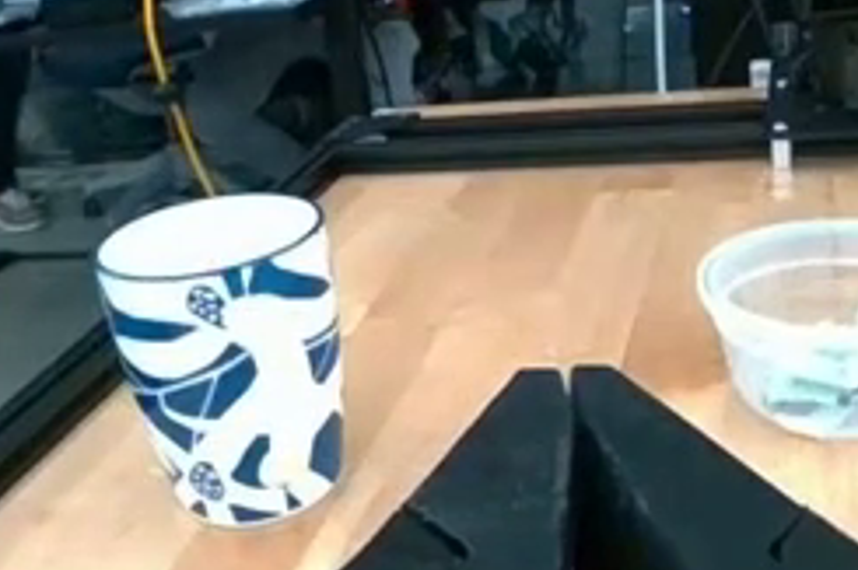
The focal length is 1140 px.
Would you mind estimating how wide the blue-and-white patterned cup is?

7.7 centimetres

How long is the blue-and-white patterned cup physically?

12.5 centimetres

